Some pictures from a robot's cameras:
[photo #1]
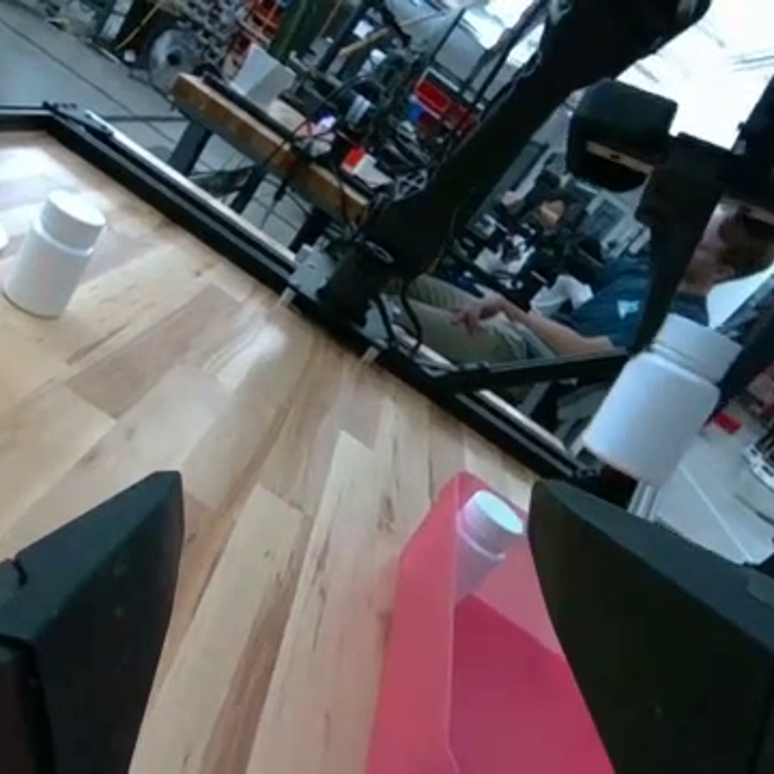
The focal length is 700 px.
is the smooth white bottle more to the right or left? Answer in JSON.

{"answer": "right"}

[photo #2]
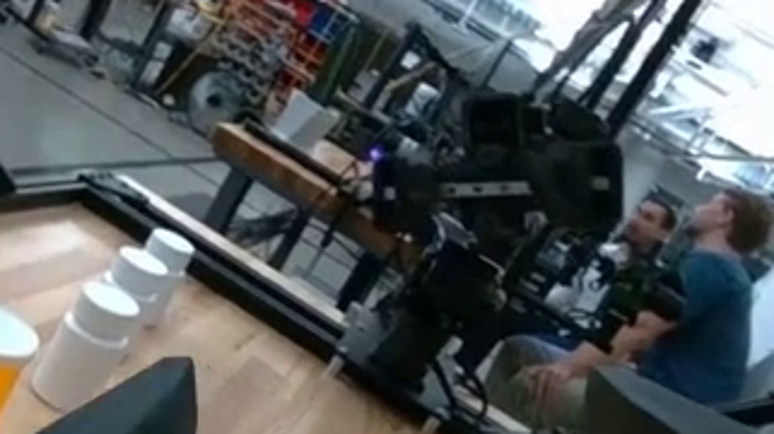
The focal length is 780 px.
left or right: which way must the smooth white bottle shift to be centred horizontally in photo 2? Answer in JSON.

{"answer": "right"}

